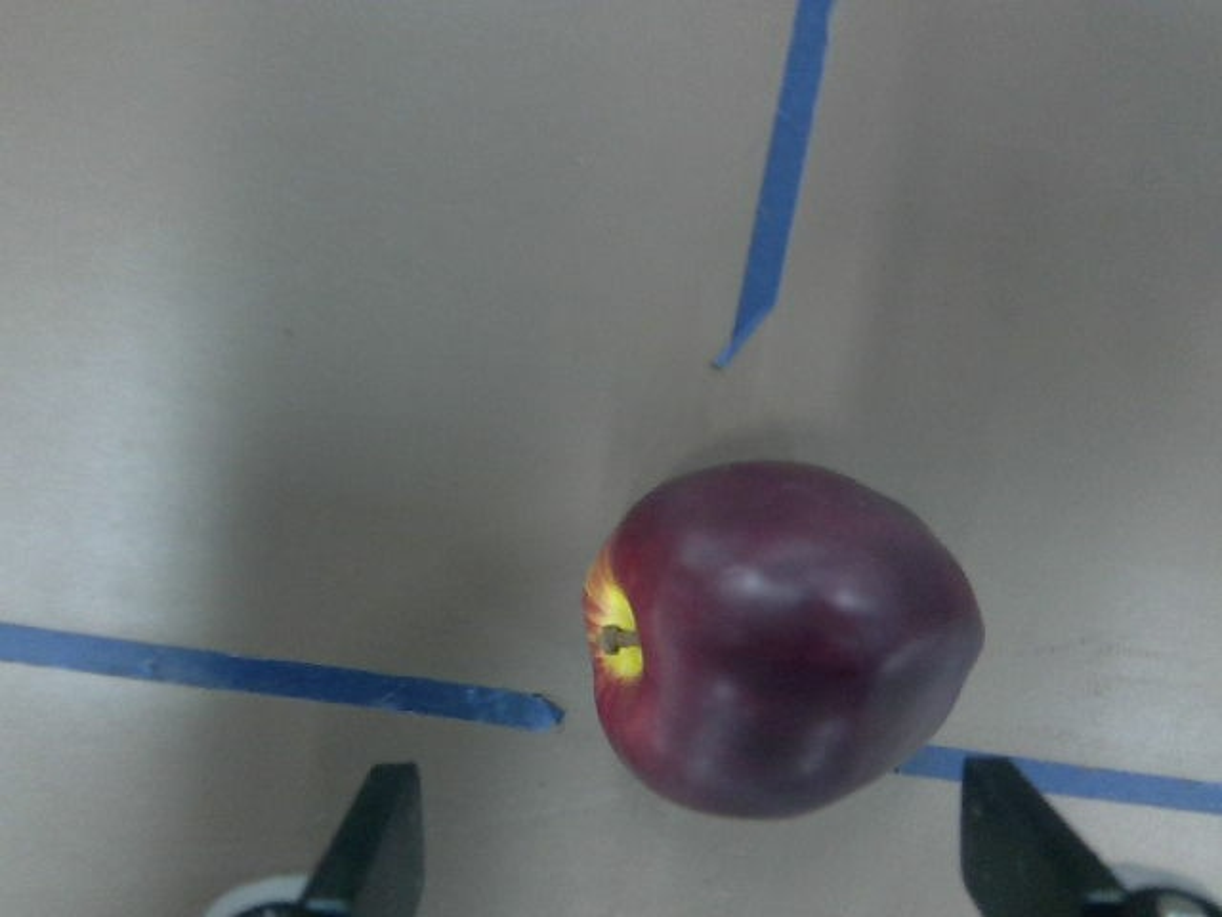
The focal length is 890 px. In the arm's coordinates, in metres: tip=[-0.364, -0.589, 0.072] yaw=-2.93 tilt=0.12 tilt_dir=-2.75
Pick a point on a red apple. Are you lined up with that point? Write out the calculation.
Red apple: pixel (787, 631)
Spot straight below the gripper: (654, 705)
Error right in the picture ≈ 0.027 m
Error up in the picture ≈ 0.018 m
Picture right, in the arm's axes = (cos(yaw), sin(yaw)) = (cos(-2.93), sin(-2.93)) = (-0.978, -0.210)
Picture up, in the arm's axes = (-sin(yaw), cos(yaw)) = (0.210, -0.978)
Move = error right × picture right + error up × picture up = 0.027 × (-0.978, -0.210) + 0.018 × (0.210, -0.978) = (-0.023, -0.023) m
New position = tip + move = (-0.364, -0.589) + (-0.023, -0.023) = (-0.387, -0.612) m
Distance to move = √((-0.023)² + (-0.023)²) = 0.033 m
Lined up (within 0.02 m)? 0.033 ≥ 0.02, so no
